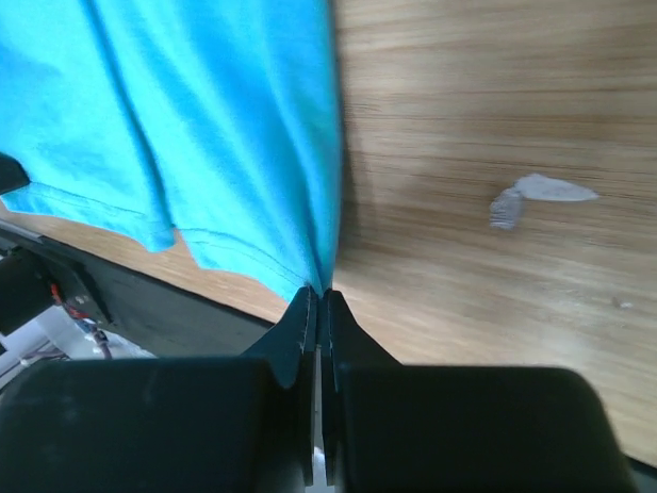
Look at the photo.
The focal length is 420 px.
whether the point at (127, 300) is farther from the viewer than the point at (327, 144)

yes

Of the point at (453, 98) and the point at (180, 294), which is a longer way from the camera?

point at (180, 294)

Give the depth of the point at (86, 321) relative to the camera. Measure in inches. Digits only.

17.0

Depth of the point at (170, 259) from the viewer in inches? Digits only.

9.7

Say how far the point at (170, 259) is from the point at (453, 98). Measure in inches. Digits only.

7.8

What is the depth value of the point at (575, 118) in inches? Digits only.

3.4

